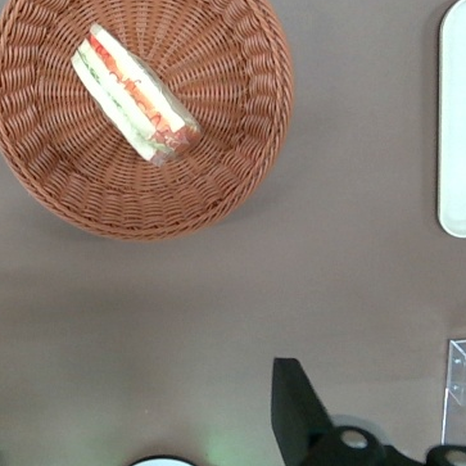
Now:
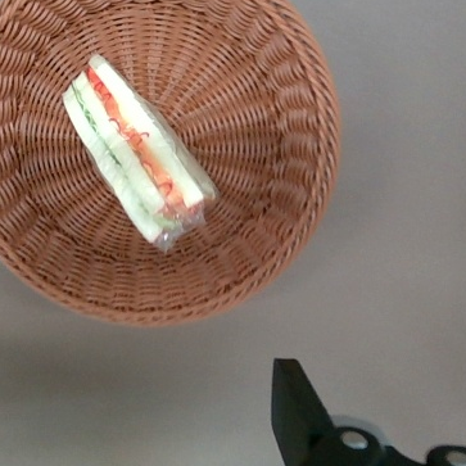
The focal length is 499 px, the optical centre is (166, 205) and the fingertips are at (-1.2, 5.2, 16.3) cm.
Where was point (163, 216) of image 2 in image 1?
[156, 140]
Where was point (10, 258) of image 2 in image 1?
[40, 193]
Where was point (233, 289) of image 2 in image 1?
[218, 205]
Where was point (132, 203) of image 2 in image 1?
[132, 133]
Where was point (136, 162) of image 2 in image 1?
[132, 102]
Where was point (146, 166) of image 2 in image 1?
[140, 104]
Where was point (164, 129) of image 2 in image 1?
[152, 76]
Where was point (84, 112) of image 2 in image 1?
[89, 70]
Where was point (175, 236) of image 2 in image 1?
[167, 158]
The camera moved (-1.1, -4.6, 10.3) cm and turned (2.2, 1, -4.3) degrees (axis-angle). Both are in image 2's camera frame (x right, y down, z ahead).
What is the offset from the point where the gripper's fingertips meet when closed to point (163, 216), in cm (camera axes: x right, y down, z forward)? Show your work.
Match in image 1: (156, 140)
Lens distortion: small
Without the rotation = (156, 140) rotated by (-2.2, -1, 4.3) degrees = (152, 158)
Parallax in y = 158 - 216 = -58 px
Pixels from centre = 158 - 205 = -47 px
Depth = (focal length · move down - pixels from centre · move ahead) / parallax = (499 · (-4.6) - (-47) · 10.3) / (-58) = (-2295.4 - (-484.1)) / (-58) = -1811.3 / (-58) = 31.2 cm
Right of the camera = (x - centre x) · depth / focal length = (163 - 166) · 31.2 / 499 = -0.2 cm
Down from the camera = (y - centre y) · depth / focal length = (216 - 205) · 31.2 / 499 = 0.7 cm
From the fingertips = (right, down, depth) - fingertips = (-0.2, 0.7, 31.2) - (-1.2, 5.2, 16.3) = (1.0, -4.5, 14.9) cm
If I closed now, would that point be between the fingertips? no
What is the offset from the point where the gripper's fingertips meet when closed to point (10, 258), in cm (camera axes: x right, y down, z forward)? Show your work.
Match in image 1: (40, 193)
Lens distortion: small
Without the rotation = (40, 193) rotated by (-2.2, -1, 4.3) degrees = (31, 202)
Parallax in y = 202 - 258 = -56 px
Pixels from centre = 202 - 205 = -3 px
Depth = (focal length · move down - pixels from centre · move ahead) / parallax = (499 · (-4.6) - (-3) · 10.3) / (-56) = (-2295.4 - (-30.9)) / (-56) = -2264.5 / (-56) = 40.4 cm
Right of the camera = (x - centre x) · depth / focal length = (10 - 166) · 40.4 / 499 = -12.6 cm
Down from the camera = (y - centre y) · depth / focal length = (258 - 205) · 40.4 / 499 = 4.3 cm
From the fingertips = (right, down, depth) - fingertips = (-12.6, 4.3, 40.4) - (-1.2, 5.2, 16.3) = (-11.4, -0.9, 24.1) cm
If I closed now, would that point be between the fingertips? no
